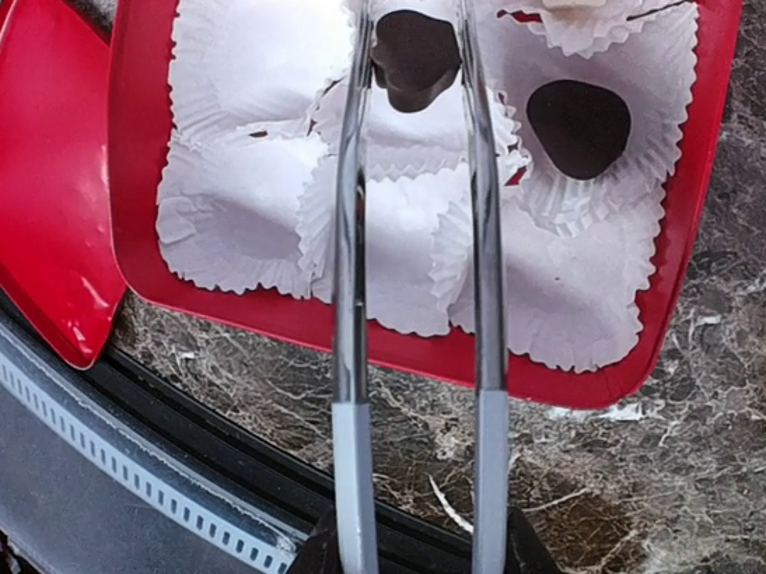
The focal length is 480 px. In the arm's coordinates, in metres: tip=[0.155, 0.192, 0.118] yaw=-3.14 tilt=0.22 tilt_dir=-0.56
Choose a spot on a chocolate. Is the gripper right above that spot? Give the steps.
Chocolate: pixel (579, 119)
Spot straight below the gripper: (471, 327)
Gap right in the picture ≈ 0.035 m
Gap up in the picture ≈ 0.083 m
Picture right, in the arm's axes = (cos(yaw), sin(yaw)) = (cos(-3.14), sin(-3.14)) = (-1.000, -0.002)
Picture up, in the arm's axes = (-sin(yaw), cos(yaw)) = (0.002, -1.000)
Move = gap right × picture right + gap up × picture up = 0.035 × (-1.000, -0.002) + 0.083 × (0.002, -1.000) = (-0.035, -0.083) m
Target = tip + move = (0.155, 0.192) + (-0.035, -0.083) = (0.120, 0.109) m
Length of the move = √((-0.035)² + (-0.083)²) = 0.090 m
Lined up (within 0.02 m)? 0.090 ≥ 0.02, so no
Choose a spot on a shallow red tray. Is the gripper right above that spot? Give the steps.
Shallow red tray: pixel (49, 255)
Spot straight below the gripper: (471, 327)
Gap right in the picture ≈ -0.250 m
Gap up in the picture ≈ 0.023 m
Picture right, in the arm's axes = (cos(yaw), sin(yaw)) = (cos(-3.14), sin(-3.14)) = (-1.000, -0.002)
Picture up, in the arm's axes = (-sin(yaw), cos(yaw)) = (0.002, -1.000)
Move = gap right × picture right + gap up × picture up = -0.250 × (-1.000, -0.002) + 0.023 × (0.002, -1.000) = (0.250, -0.022) m
Target = tip + move = (0.155, 0.192) + (0.250, -0.022) = (0.405, 0.170) m
Length of the move = √(0.250² + (-0.022)²) = 0.251 m
Lined up (within 0.02 m)? 0.251 ≥ 0.02, so no
